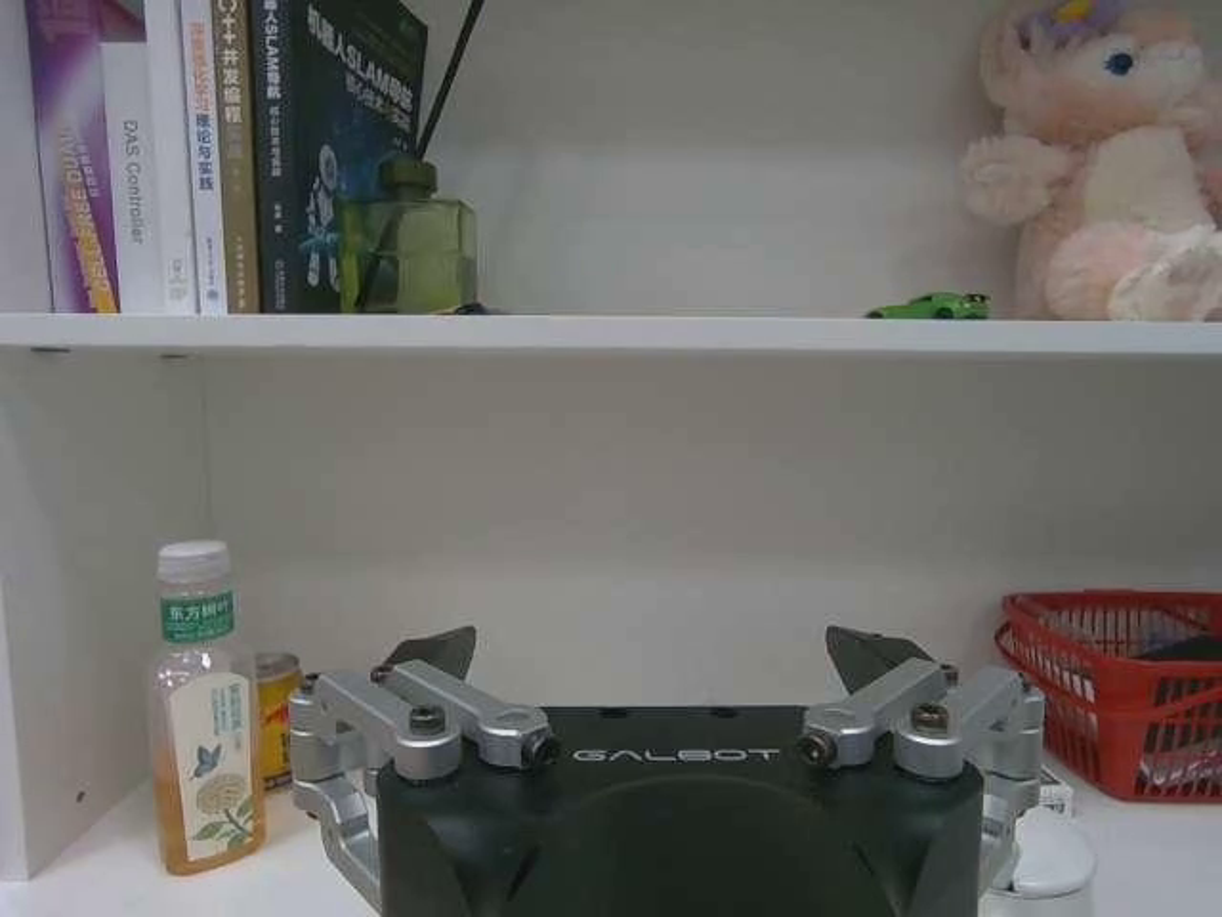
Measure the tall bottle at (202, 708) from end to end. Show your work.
Actual size ≈ 20.6 cm
Edges: (191, 544), (214, 866)
Size in the image = √((214 − 191)² + (866 − 544)²) = 323 px
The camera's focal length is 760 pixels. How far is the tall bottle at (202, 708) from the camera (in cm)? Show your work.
Depth = focal length × actual size / size in the image = 760 × 20.6 / 323 = 48.5 cm
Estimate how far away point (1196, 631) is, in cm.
70.1
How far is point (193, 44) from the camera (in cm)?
45.7
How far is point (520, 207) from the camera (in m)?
0.654
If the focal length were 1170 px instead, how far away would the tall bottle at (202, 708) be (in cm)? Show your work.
Depth = focal length × actual size / size in the image = 1170 × 20.6 / 323 = 74.6 cm
